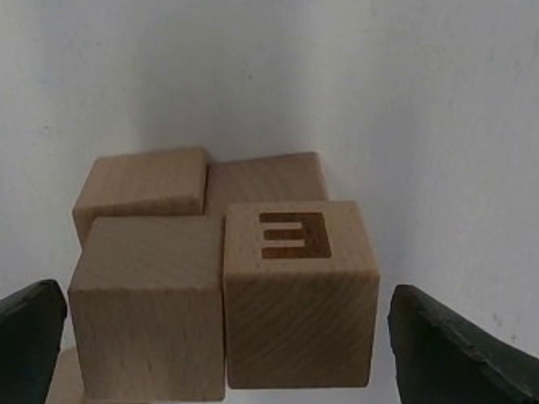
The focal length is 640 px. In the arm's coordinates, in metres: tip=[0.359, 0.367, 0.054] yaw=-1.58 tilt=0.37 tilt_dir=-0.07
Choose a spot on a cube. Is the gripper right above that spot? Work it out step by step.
Cube: pixel (293, 177)
Where the gripper would land: (223, 295)
Gap right in the image: about 0.018 m
Gap up in the image: about 0.017 m
Image right, in the arm's axes = (cos(yaw), sin(yaw)) = (cos(-1.58), sin(-1.58)) = (-0.009, -1.000)
Image up, in the arm's axes = (-sin(yaw), cos(yaw)) = (1.000, -0.009)
Move = gap right * image right + gap up * image up = 0.018 * (-0.009, -1.000) + 0.017 * (1.000, -0.009) = (0.017, -0.018) m
Goal = tip + move = (0.359, 0.367) + (0.017, -0.018) = (0.376, 0.349) m
Length of the move = sqrt(0.017^2 + (-0.018)^2) = 0.025 m
Lined up (within 0.02 m)? 0.025 >= 0.02, so no
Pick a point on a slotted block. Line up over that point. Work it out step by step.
Slotted block: pixel (159, 182)
Where the gripper would land: (223, 295)
Gap right in the image: about -0.016 m
Gap up in the image: about 0.020 m
Image right, in the arm's axes = (cos(yaw), sin(yaw)) = (cos(-1.58), sin(-1.58)) = (-0.009, -1.000)
Image up, in the arm's axes = (-sin(yaw), cos(yaw)) = (1.000, -0.009)
Move = gap right * image right + gap up * image up = -0.016 * (-0.009, -1.000) + 0.020 * (1.000, -0.009) = (0.020, 0.016) m
Goal = tip + move = (0.359, 0.367) + (0.020, 0.016) = (0.379, 0.383) m
Length of the move = sqrt(0.020^2 + 0.016^2) = 0.026 m
Already lined up (within 0.02 m)? 0.026 >= 0.02, so no
